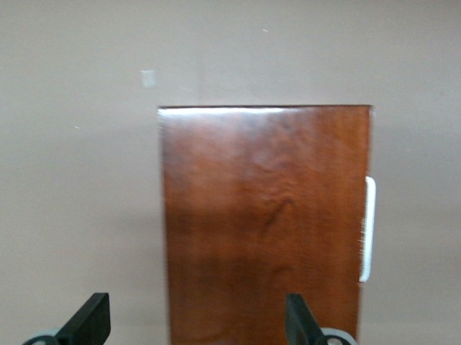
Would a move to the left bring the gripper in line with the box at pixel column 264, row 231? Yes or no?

No.

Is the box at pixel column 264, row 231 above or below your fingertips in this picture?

Above.

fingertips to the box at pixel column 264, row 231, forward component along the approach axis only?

Around 21.3 cm.

